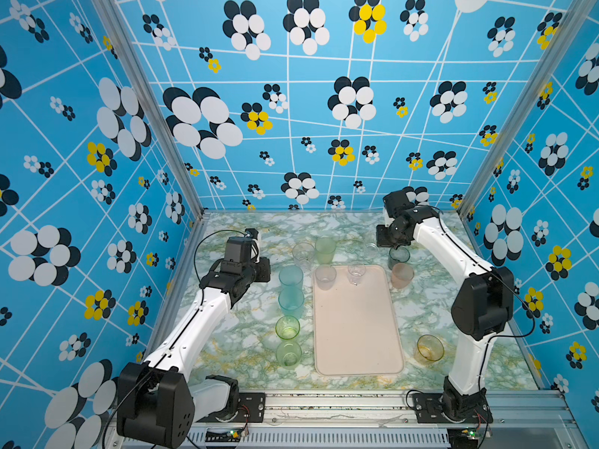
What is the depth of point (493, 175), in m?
1.063
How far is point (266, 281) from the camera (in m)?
0.756
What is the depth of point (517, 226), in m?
0.938
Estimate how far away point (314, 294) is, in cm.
96.2
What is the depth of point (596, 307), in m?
0.677
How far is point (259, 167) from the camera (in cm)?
109.3
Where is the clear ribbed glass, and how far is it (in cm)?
(355, 270), 99.5 cm
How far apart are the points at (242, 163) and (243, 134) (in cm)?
12.6
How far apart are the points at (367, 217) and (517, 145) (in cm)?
58.1
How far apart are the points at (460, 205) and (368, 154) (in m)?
0.509
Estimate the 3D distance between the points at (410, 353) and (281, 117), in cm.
87.4
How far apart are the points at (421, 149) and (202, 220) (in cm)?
96.1
